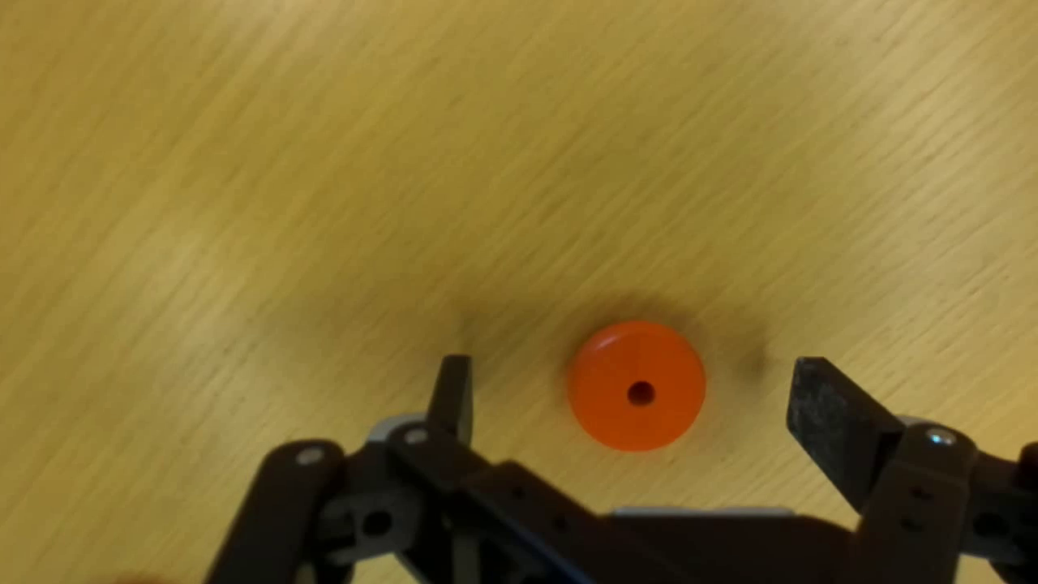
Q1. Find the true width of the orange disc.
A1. approx. 37 mm

